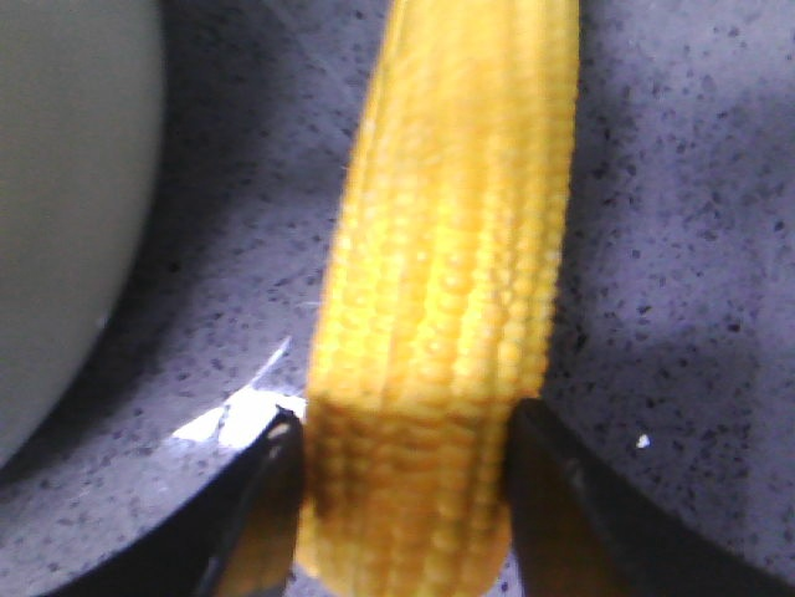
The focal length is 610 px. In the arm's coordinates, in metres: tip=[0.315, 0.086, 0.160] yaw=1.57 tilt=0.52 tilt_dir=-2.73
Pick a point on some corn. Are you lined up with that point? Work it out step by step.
Corn: pixel (431, 336)
Spot straight below the gripper: (405, 451)
Offset right in the picture ~ 0.007 m
Offset up in the picture ~ 0.021 m
Picture right, in the arm's axes = (cos(yaw), sin(yaw)) = (cos(1.57), sin(1.57)) = (0.001, 1.000)
Picture up, in the arm's axes = (-sin(yaw), cos(yaw)) = (-1.000, 0.001)
Move = offset right * picture right + offset up * picture up = 0.007 * (0.001, 1.000) + 0.021 * (-1.000, 0.001) = (-0.021, 0.007) m
Goal = tip + move = (0.315, 0.086) + (-0.021, 0.007) = (0.294, 0.093) m
Distance to move = sqrt((-0.021)**2 + 0.007**2) = 0.022 m
Lined up (within 0.02 m)? 0.022 >= 0.02, so no
